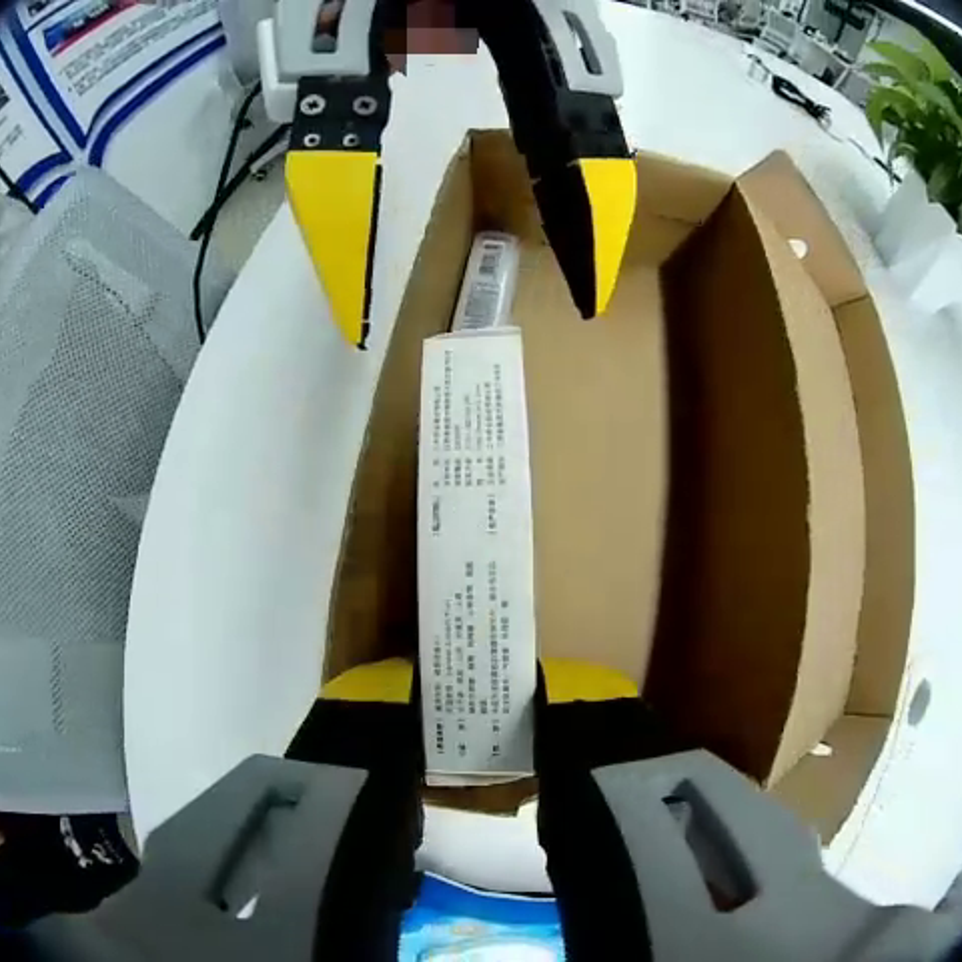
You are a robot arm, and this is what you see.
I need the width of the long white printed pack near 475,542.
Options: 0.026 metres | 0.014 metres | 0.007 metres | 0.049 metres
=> 0.026 metres
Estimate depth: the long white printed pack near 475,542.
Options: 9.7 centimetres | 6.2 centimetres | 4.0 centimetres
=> 9.7 centimetres
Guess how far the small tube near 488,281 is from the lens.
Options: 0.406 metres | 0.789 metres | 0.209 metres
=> 0.209 metres
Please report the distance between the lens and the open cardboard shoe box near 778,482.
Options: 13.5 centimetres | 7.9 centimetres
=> 13.5 centimetres
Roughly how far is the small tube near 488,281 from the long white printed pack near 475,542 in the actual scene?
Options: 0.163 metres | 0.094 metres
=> 0.163 metres
